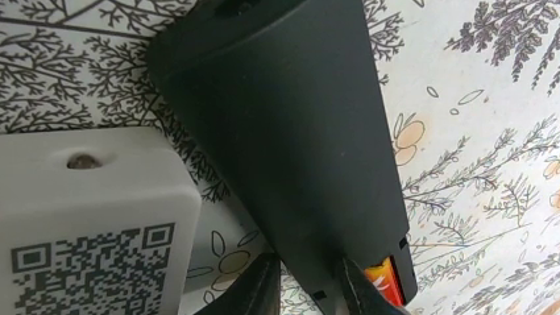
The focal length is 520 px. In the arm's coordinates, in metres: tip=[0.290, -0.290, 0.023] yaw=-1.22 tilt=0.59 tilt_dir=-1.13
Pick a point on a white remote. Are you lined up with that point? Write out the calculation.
White remote: at (77, 220)
Where the gripper would land: (306, 267)
Offset right in the picture ≈ -0.049 m
Offset up in the picture ≈ 0.064 m
Picture right, in the arm's axes = (cos(yaw), sin(yaw)) = (cos(-1.22), sin(-1.22)) = (0.344, -0.939)
Picture up, in the arm's axes = (-sin(yaw), cos(yaw)) = (0.939, 0.344)
Move = offset right · picture right + offset up · picture up = -0.049 · (0.344, -0.939) + 0.064 · (0.939, 0.344) = (0.043, 0.068) m
New position = tip + move = (0.290, -0.290) + (0.043, 0.068) = (0.333, -0.222) m
Distance to move = √(0.043² + 0.068²) = 0.080 m
Lined up (within 0.02 m)? 0.080 ≥ 0.02, so no
